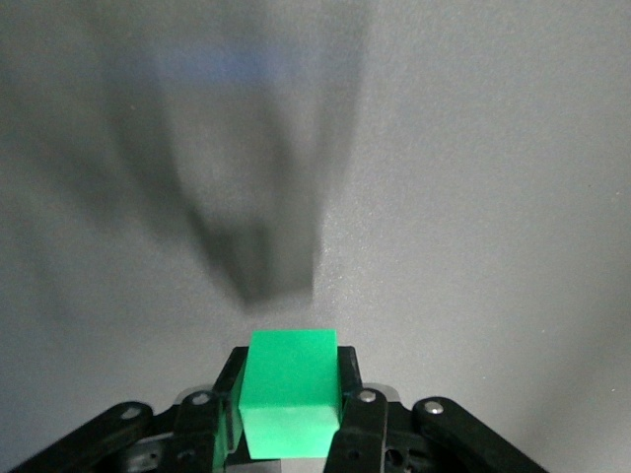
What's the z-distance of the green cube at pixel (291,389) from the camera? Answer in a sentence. Seen from the camera, the green cube at pixel (291,389) lies at a depth of 13.1 cm.
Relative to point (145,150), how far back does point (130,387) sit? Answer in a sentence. Seen from the camera, point (130,387) lies further off than point (145,150) by about 6.9 cm.
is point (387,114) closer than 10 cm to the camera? No.
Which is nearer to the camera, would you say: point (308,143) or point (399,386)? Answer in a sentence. Looking at point (308,143) and point (399,386), the camera sits closer to point (308,143).
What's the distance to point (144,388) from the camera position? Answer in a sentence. The camera's distance to point (144,388) comes out to 20.9 cm.
